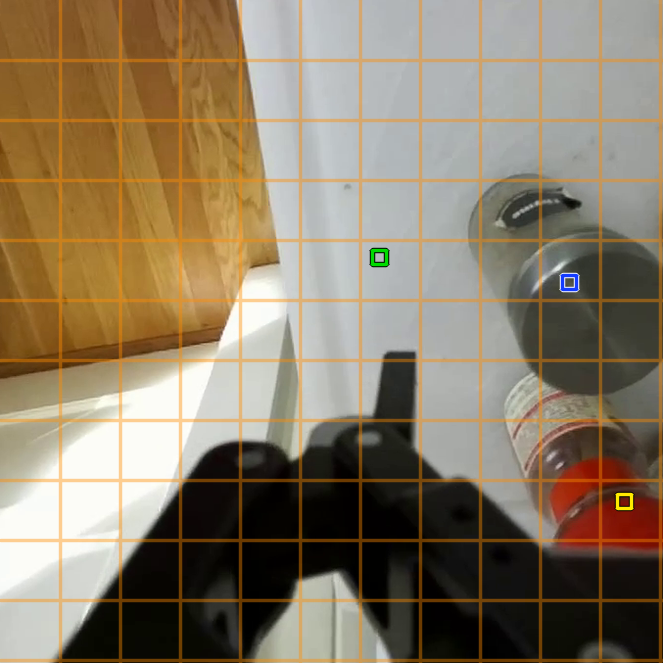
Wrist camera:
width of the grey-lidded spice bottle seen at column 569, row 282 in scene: 4.0 centimetres
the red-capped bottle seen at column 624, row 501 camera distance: 22.5 centimetres
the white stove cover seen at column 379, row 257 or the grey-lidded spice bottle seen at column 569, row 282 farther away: The white stove cover
